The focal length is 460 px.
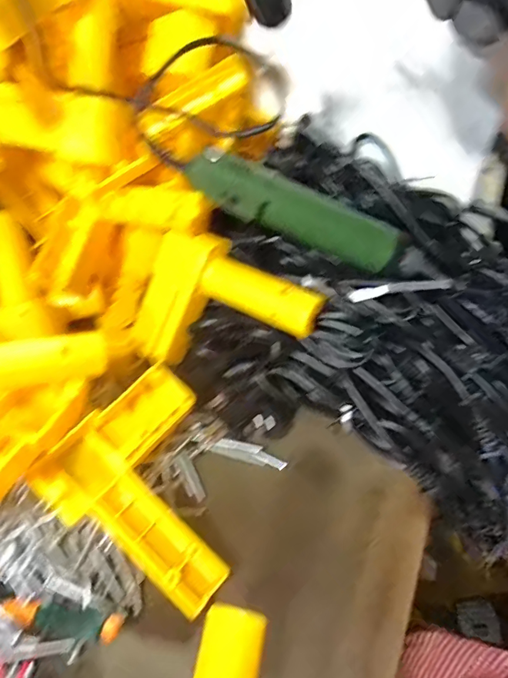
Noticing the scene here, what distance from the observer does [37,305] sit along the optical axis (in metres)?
0.38

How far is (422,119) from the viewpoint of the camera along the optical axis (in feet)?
1.37

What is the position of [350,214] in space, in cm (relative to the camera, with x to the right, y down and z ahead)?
(8.0, -10.3, 37.8)

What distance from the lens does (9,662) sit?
275 mm

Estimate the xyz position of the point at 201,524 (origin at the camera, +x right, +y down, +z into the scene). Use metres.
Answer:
(-0.038, 0.136, 0.337)

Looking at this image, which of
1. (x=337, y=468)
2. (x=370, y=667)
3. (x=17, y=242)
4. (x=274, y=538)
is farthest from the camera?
(x=17, y=242)

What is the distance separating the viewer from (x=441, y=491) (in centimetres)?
34.7

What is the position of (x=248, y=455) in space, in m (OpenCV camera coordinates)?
(-0.005, 0.094, 0.370)

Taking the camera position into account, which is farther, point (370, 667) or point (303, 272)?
point (303, 272)

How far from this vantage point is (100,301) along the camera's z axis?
423 millimetres

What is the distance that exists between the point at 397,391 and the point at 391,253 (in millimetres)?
115

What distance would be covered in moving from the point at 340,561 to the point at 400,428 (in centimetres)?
10.6

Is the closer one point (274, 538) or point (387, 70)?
point (274, 538)

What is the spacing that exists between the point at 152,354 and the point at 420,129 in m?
0.32

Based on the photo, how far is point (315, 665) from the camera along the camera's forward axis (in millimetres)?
281

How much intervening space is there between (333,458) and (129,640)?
0.625 feet

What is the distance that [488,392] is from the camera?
35.8 cm

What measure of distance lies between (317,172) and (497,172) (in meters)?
0.41

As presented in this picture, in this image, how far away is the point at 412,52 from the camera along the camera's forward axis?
1.254 ft

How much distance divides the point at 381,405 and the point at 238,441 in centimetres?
12.0

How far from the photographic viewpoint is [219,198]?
35.7cm

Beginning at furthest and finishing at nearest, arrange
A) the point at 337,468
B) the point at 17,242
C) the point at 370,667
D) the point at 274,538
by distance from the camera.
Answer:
the point at 17,242 > the point at 337,468 > the point at 274,538 > the point at 370,667

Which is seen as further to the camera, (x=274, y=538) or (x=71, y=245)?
(x=71, y=245)
